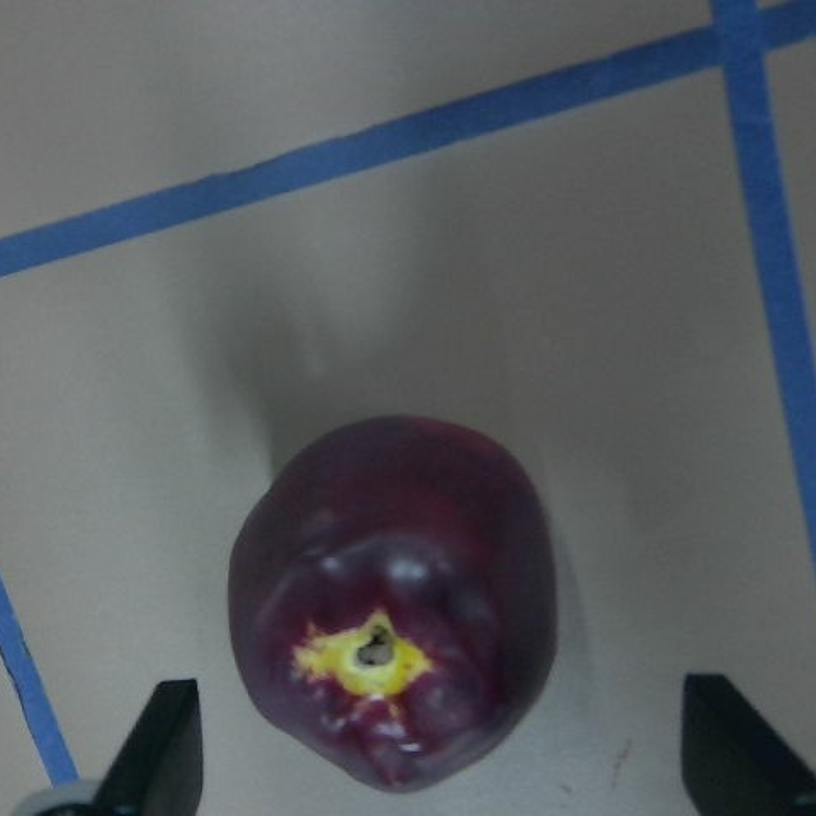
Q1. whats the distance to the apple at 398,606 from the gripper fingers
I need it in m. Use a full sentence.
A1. The gap from the gripper tips to the apple at 398,606 is around 0.020 m.

